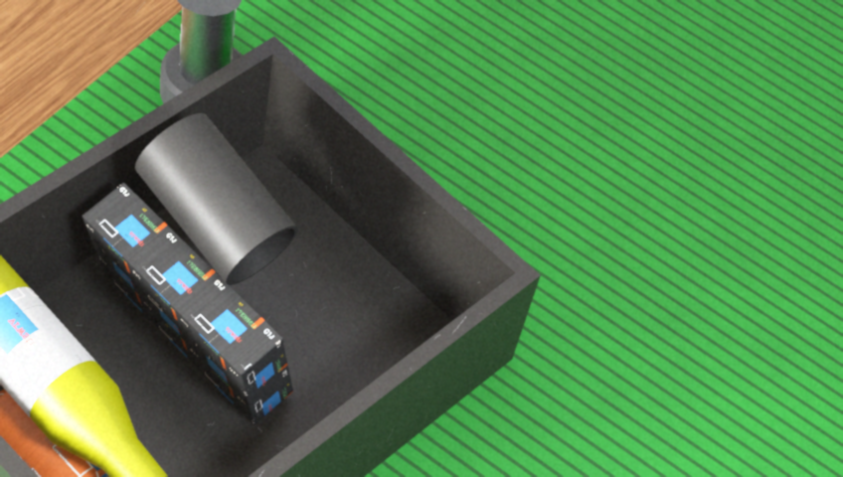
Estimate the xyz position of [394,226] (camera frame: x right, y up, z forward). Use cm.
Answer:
(-2.2, 1.0, 148.2)

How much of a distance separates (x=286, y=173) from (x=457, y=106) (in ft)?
0.571

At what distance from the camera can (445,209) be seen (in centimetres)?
141.2

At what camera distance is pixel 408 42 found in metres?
1.667

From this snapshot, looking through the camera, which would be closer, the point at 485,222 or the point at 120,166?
the point at 120,166

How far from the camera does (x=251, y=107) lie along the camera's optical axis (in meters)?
1.512

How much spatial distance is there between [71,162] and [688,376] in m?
0.520

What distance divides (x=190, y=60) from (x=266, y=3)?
0.158 meters

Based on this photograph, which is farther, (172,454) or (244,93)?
(244,93)

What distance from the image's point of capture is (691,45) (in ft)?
5.623

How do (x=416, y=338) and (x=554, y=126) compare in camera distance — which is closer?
(x=416, y=338)

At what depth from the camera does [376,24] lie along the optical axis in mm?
1674

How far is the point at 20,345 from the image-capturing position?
1286mm

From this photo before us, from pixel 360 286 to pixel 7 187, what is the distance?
0.301m

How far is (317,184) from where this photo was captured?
153.9 centimetres

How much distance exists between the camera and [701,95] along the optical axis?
5.507 ft

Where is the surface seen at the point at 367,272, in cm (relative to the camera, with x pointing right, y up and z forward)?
(-4.4, -2.8, 151.0)
